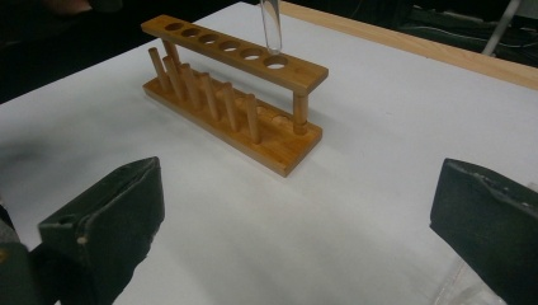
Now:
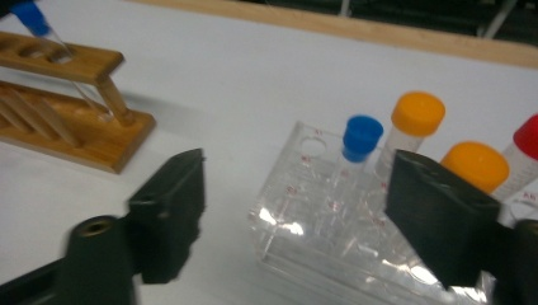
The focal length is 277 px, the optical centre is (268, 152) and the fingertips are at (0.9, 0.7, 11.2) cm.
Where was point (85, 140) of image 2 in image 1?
[262, 138]
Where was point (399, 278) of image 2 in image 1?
out of view
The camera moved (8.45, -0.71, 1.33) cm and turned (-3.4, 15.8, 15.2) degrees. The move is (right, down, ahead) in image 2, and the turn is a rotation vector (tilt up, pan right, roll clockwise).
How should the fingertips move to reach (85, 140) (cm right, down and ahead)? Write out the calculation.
In image 1: (262, 138)
Lens distortion: small
Corrected for the turn = (262, 138) rotated by (3.4, -15.8, -15.2) degrees = (178, 133)
Shift in x = 178 - 85 = 93 px
Pixels from centre = 178 - 268 = -90 px
Depth = (focal length * move right - pixels from centre * move ahead) / shift = (277 * 8.45 - (-90) * 1.33) / 93 = (2340.65 - (-119.7)) / 93 = 2460.35 / 93 = 26.5 cm
Right of the camera ~ -17.7 cm
Down from the camera ~ -1.1 cm
From the fingertips = (right, down, depth) - fingertips = (-17.7, -1.1, 26.5) - (0.9, 0.7, 11.2) = (-18.6, -1.8, 15.3) cm
Between the fingers? no
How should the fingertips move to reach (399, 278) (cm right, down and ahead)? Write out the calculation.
In image 1: out of view, so can't triangulate
Depth ~ 12.9 cm
Right of the camera = (x - centre x) * depth / focal length = (399 - 268) * 12.9 / 277 = 6.1 cm
Down from the camera = (y - centre y) * depth / focal length = (278 - 152) * 12.9 / 277 = 5.9 cm
From the fingertips = (right, down, depth) - fingertips = (6.1, 5.9, 12.9) - (0.9, 0.7, 11.2) = (5.2, 5.2, 1.7) cm
Between the fingers? no
